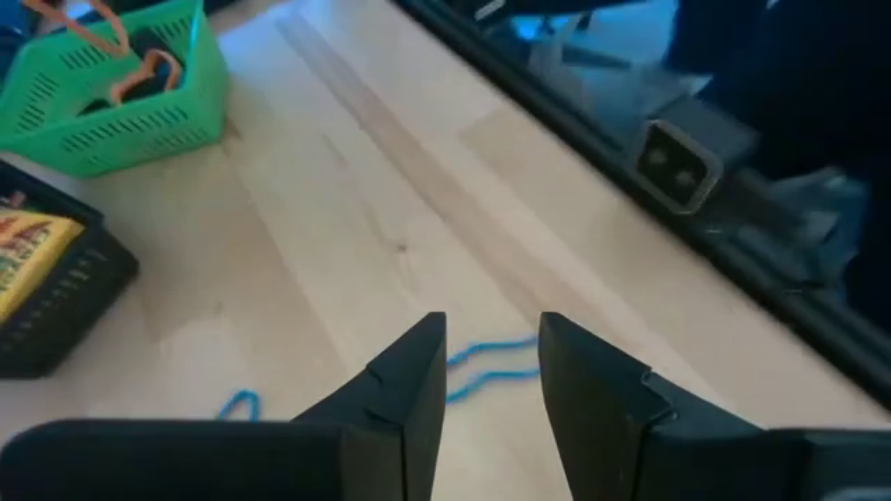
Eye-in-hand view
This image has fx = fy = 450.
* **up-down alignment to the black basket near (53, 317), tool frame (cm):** 6.7 down
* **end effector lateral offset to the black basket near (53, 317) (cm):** 24.1 left
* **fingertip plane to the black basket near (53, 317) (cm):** 13.3
